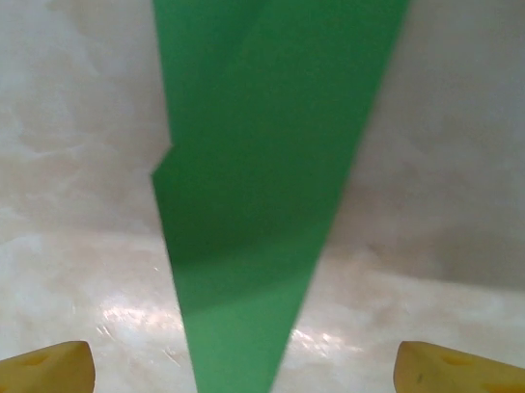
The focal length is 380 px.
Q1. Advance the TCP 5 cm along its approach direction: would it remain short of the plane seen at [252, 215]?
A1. No.

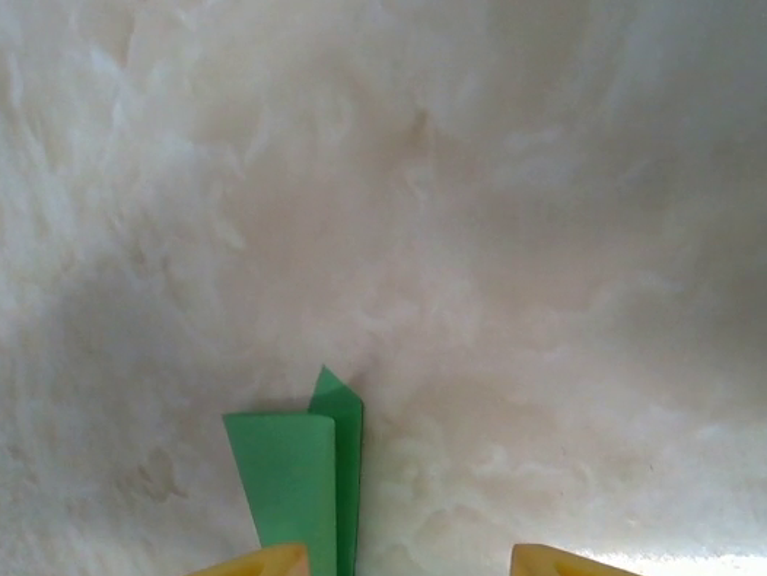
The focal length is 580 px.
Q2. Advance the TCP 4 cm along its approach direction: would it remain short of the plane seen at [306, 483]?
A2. Yes.

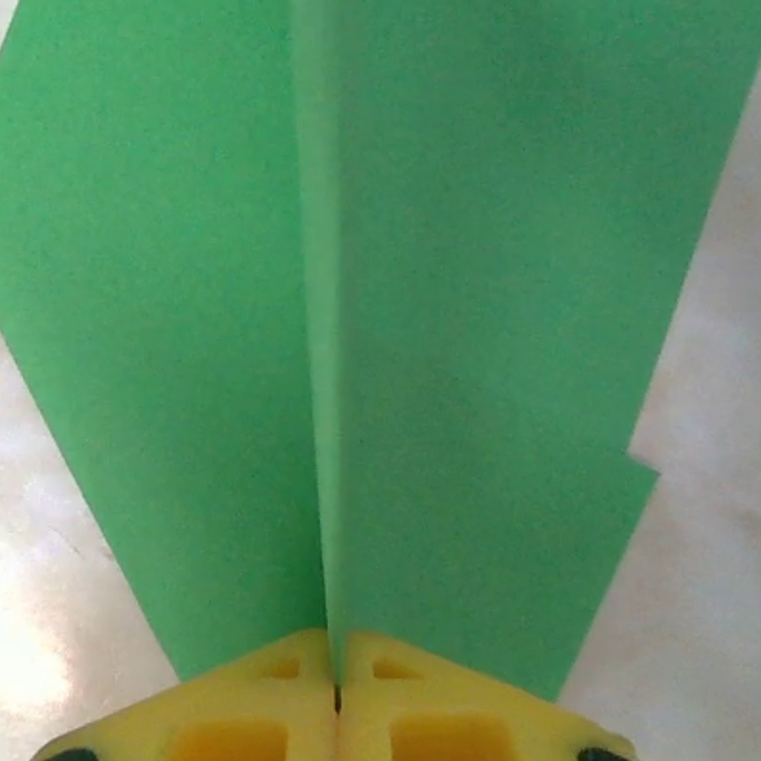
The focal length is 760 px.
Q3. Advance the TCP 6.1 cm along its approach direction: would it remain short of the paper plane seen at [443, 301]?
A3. No.

